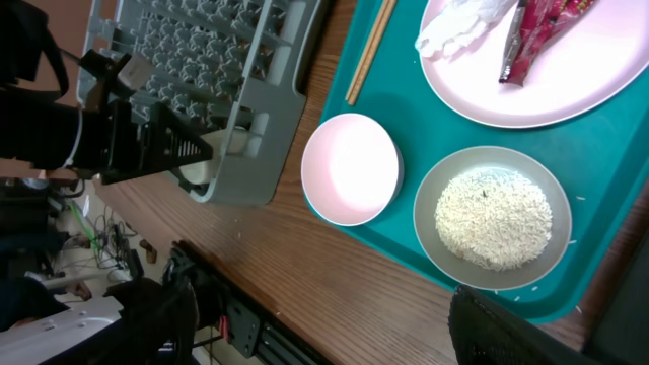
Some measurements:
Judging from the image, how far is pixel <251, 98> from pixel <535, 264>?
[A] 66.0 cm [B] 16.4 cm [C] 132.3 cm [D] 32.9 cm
[D]
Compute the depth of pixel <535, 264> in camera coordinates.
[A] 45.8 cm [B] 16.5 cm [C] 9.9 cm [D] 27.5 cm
[D]
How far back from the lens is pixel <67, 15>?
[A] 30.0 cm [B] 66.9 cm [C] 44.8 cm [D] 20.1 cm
[B]
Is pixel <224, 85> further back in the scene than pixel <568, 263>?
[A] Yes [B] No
[A]
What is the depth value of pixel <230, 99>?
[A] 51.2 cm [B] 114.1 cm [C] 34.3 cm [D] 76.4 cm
[A]
